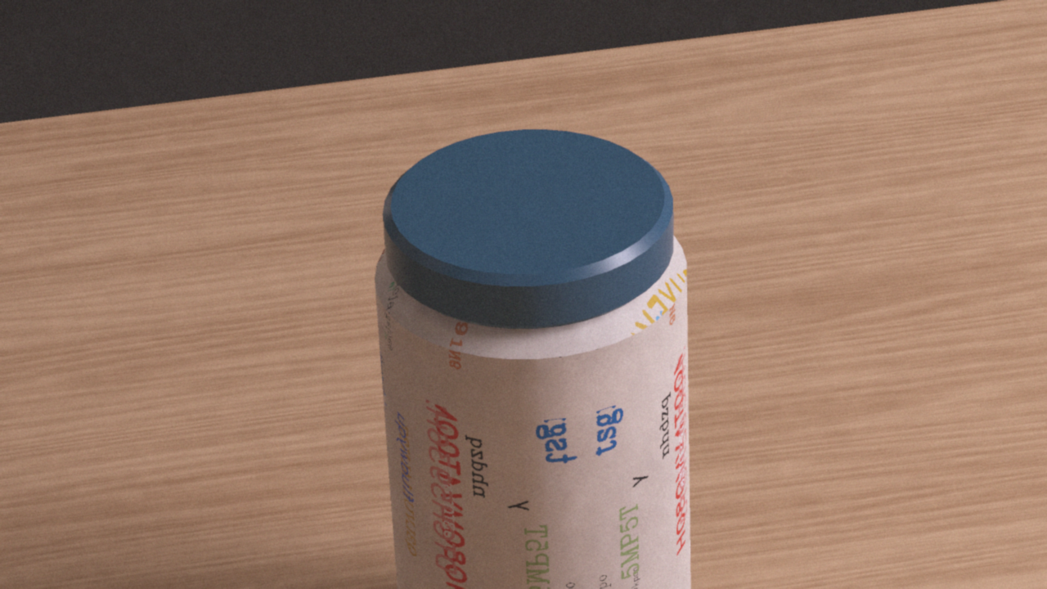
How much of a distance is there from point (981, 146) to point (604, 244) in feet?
1.088

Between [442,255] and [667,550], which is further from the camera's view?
[667,550]

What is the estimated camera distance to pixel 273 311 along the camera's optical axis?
1.020 metres

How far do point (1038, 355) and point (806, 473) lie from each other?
0.089 metres

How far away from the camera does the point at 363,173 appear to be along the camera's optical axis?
1084 millimetres

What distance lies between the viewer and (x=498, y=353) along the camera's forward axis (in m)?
0.779

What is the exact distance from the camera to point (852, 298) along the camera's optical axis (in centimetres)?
101.4

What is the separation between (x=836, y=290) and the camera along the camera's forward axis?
101.8 centimetres

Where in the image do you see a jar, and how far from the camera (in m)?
(535, 367), 0.779 m

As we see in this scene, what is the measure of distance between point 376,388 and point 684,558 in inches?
6.64

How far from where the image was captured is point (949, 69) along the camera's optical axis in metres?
1.125

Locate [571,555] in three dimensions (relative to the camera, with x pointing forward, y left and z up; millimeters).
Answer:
(810, -11, -62)

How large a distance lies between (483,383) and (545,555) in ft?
0.168

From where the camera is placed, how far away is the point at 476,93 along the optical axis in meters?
1.124

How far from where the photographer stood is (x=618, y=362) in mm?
786

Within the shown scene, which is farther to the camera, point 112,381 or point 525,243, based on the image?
point 112,381

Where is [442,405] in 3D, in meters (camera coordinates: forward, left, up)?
(0.793, 0.019, -0.026)

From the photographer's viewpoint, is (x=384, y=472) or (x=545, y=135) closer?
(x=545, y=135)
